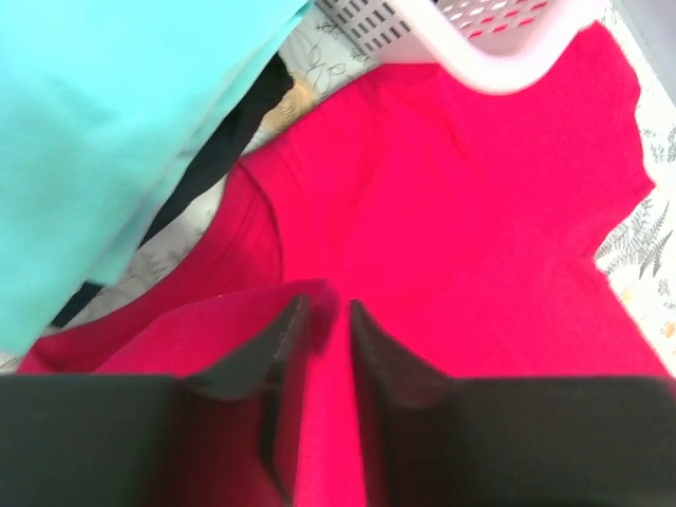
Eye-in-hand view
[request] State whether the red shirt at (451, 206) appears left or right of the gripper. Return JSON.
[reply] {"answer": "right"}
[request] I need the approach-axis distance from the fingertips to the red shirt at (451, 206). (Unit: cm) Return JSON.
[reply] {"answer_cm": 12.5}
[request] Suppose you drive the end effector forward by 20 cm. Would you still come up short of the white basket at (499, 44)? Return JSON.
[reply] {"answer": false}
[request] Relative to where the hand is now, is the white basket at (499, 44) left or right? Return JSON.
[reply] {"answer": "right"}
